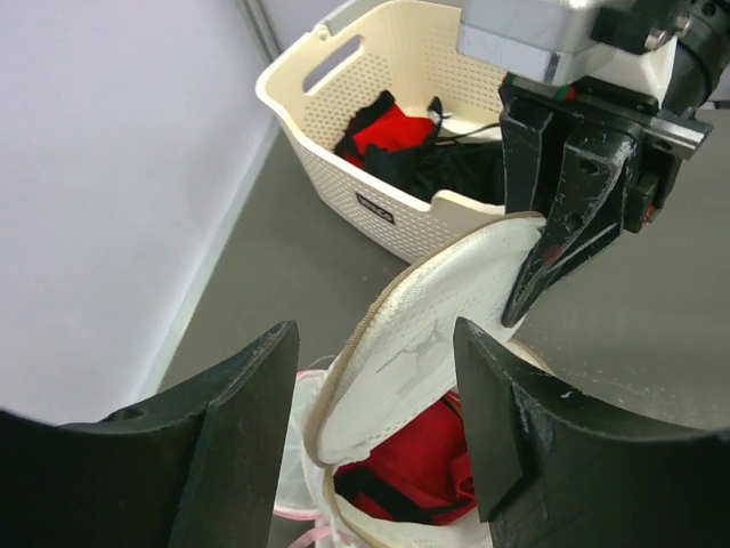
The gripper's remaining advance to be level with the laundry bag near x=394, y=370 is 17 mm.
